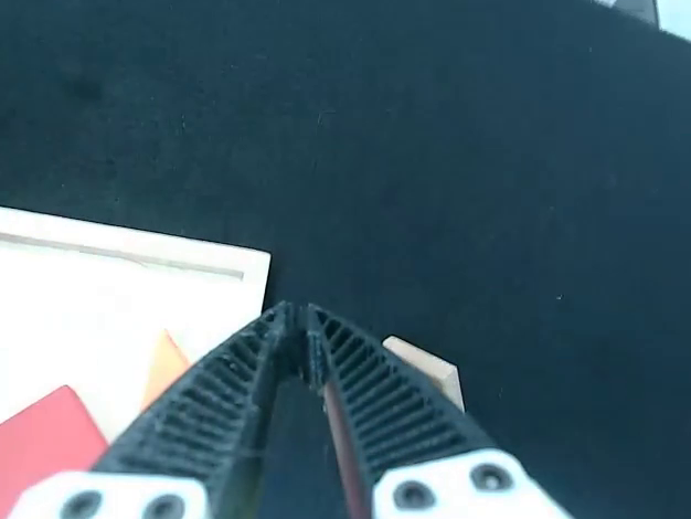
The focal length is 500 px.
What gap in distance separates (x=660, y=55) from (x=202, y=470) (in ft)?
1.330

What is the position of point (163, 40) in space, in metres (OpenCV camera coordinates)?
(-0.096, -0.116, 0.263)

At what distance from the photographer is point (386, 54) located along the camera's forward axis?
0.293 metres

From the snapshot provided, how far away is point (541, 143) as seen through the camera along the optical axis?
0.289m

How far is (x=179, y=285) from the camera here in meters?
0.206

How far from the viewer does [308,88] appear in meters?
0.269

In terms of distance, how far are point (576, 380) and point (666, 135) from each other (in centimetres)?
18.5

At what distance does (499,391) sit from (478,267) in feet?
0.192

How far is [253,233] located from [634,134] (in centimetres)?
24.3

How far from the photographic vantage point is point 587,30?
34.6 centimetres

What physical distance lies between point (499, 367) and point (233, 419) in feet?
0.523

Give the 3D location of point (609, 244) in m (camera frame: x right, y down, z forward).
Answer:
(0.139, -0.008, 0.267)

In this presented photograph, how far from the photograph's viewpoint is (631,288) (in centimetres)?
25.8

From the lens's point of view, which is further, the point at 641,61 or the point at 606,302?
the point at 641,61

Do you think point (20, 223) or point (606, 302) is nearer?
point (20, 223)

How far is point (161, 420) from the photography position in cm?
9.0

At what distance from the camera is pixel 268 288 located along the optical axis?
0.215 metres

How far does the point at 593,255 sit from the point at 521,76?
122 millimetres

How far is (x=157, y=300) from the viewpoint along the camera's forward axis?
7.94 inches

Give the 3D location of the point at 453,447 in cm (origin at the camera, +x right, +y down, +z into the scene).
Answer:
(1.8, 3.2, 8.6)

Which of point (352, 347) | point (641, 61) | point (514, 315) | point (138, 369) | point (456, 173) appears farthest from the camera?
point (641, 61)

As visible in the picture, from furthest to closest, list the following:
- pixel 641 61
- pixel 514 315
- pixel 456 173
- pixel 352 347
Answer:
pixel 641 61, pixel 456 173, pixel 514 315, pixel 352 347

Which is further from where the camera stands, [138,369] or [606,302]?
[606,302]
